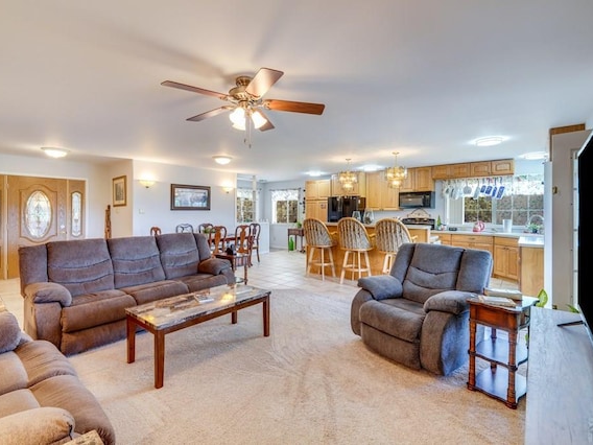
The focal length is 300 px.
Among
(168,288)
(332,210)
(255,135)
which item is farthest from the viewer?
(332,210)

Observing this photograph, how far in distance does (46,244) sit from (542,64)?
4.64m

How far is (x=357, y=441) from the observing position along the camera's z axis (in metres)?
1.66

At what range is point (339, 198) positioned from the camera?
782cm

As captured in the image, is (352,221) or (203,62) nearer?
(203,62)

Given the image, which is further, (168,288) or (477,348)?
(168,288)

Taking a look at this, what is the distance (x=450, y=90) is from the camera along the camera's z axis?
8.59 feet

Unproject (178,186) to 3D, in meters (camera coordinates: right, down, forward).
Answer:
(-2.64, -0.80, 6.71)

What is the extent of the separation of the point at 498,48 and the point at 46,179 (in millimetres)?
7569

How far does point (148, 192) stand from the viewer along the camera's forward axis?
20.5 feet

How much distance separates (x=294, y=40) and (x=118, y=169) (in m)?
5.93

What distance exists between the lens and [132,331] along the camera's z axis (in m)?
2.48

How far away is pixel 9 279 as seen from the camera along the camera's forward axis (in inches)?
222

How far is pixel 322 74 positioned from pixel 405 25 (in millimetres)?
741

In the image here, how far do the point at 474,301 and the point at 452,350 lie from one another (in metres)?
0.45

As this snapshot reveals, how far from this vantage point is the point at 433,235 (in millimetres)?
6456

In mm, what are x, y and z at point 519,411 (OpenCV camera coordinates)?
(1405, 1188, 1911)

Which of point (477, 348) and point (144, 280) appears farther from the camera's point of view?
point (144, 280)

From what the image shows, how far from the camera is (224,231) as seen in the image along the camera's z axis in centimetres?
658

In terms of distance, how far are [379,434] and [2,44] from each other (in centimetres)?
330

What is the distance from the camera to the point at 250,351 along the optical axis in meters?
2.73

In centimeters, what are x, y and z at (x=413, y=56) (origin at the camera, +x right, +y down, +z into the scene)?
(80, -112, 205)

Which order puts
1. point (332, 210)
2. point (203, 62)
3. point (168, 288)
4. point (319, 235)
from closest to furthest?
1. point (203, 62)
2. point (168, 288)
3. point (319, 235)
4. point (332, 210)
